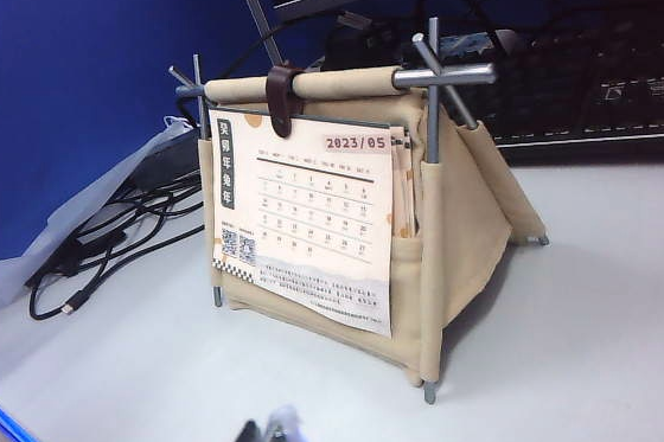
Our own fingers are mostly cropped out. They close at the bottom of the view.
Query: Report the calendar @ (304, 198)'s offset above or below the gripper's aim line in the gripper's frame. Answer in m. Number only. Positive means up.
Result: -0.07
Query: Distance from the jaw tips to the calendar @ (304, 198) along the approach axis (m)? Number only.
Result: 0.21
